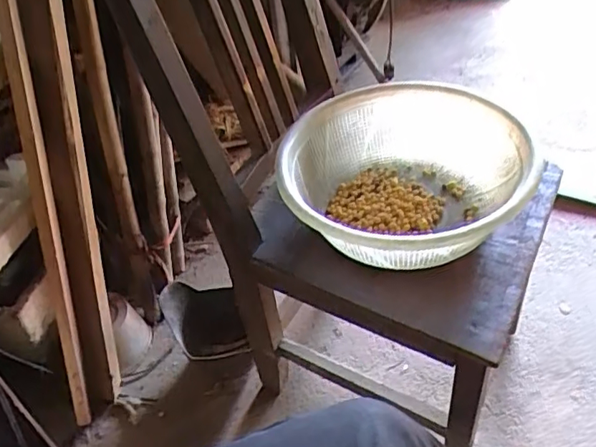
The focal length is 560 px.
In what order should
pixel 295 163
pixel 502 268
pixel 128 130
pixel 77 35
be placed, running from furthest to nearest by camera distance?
pixel 128 130 → pixel 77 35 → pixel 295 163 → pixel 502 268

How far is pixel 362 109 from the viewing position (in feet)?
2.38

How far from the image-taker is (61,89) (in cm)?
81.0

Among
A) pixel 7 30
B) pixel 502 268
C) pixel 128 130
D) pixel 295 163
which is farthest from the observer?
pixel 128 130

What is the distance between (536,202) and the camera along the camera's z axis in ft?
2.17

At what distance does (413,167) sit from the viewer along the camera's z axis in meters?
0.73

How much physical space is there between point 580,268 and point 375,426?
0.76 meters

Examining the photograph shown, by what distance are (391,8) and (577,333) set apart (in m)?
0.91

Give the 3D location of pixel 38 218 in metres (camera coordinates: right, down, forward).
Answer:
(-0.387, -0.008, 0.833)

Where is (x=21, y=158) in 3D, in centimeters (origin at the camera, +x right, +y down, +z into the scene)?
(-41.0, -9.6, 82.8)

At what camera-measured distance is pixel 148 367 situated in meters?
0.96

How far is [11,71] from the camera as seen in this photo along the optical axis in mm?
755

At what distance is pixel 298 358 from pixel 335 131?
32.0 cm

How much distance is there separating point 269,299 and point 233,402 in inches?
10.42

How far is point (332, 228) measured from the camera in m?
0.55

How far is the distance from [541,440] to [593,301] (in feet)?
0.94

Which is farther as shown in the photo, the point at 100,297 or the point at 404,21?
the point at 404,21

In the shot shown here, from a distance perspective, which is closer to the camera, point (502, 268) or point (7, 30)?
point (502, 268)

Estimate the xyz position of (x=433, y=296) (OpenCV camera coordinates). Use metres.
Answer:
(0.143, 0.077, 0.593)

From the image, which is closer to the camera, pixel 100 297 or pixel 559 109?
pixel 100 297

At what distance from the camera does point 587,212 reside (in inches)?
43.64

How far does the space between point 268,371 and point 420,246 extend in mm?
433

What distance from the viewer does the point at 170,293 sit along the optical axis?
0.89m
